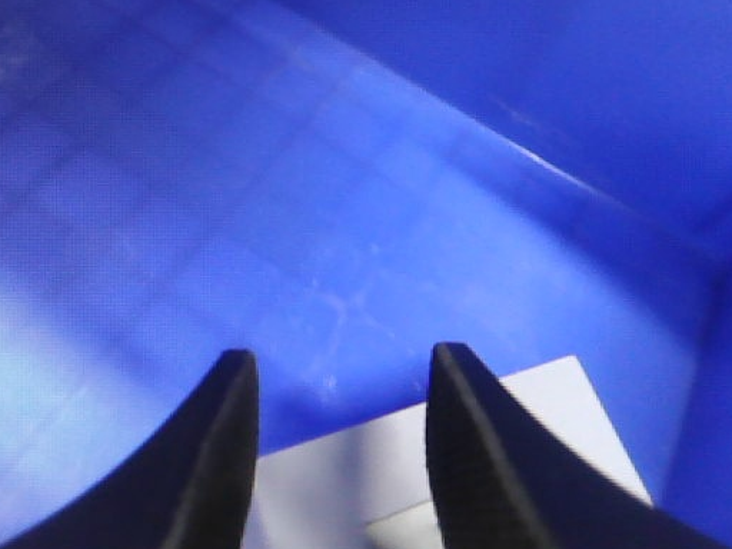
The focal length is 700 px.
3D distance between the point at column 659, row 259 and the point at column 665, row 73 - 0.09 metres
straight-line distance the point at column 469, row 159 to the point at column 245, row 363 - 0.24 metres
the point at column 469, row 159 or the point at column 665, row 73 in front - the point at column 665, row 73
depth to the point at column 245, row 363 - 0.11 metres
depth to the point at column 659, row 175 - 0.31 metres
